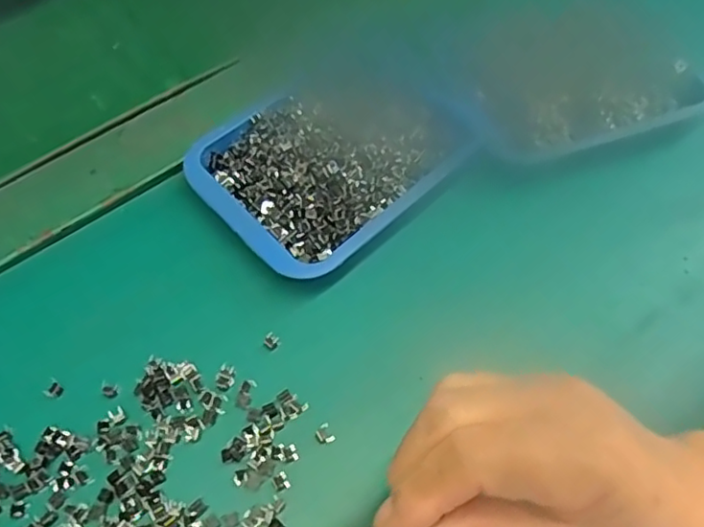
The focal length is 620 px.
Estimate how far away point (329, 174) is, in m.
0.354
